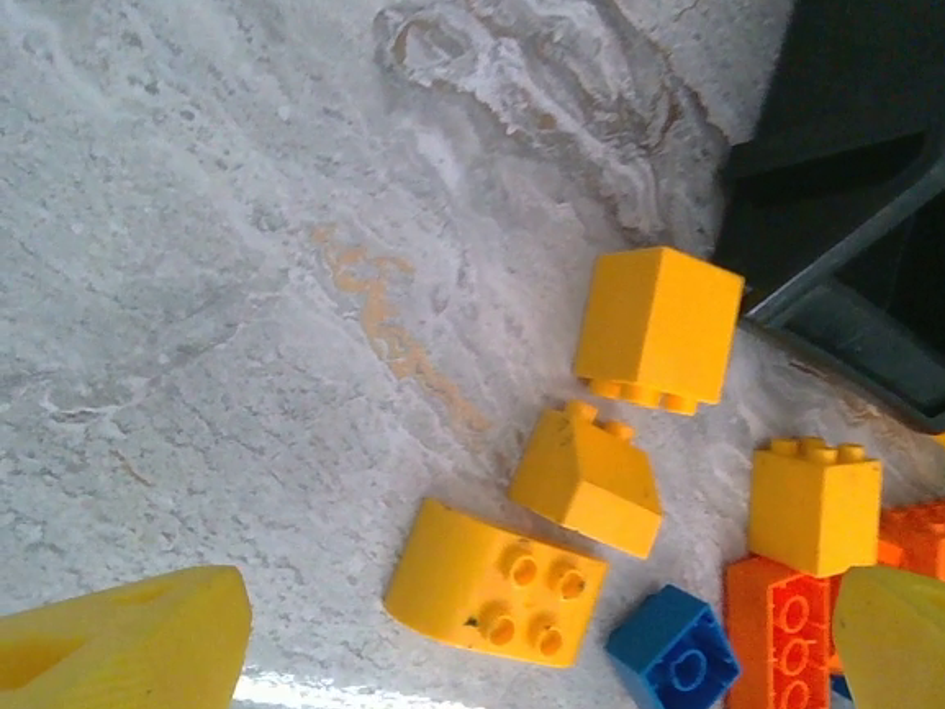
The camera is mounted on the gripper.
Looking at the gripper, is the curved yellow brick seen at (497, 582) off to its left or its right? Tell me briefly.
left
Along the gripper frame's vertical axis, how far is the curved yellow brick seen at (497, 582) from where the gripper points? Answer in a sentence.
Go 0.053 m down.
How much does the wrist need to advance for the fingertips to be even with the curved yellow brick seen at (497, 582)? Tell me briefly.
0.058 m or so.
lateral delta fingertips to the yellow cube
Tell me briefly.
Around 0.032 m right.
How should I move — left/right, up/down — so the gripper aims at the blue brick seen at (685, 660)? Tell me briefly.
Roughly 0.047 m right and 0.104 m down.
